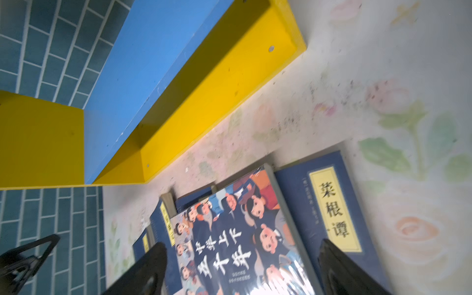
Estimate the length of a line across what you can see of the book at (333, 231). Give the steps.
True size ≈ 7.8 cm
Opposite edges: (303, 243), (364, 220)
Size in the image = √((364 − 303)² + (243 − 220)²) = 65 px
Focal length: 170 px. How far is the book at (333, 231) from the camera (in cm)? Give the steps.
Depth = focal length × true size ÷ size in the image = 170 × 7.8 ÷ 65 = 20.4 cm
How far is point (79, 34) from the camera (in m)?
0.469
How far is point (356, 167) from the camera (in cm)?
20.4
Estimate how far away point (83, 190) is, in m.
0.726
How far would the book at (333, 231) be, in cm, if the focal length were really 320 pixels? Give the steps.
Depth = focal length × true size ÷ size in the image = 320 × 7.8 ÷ 65 = 38.4 cm
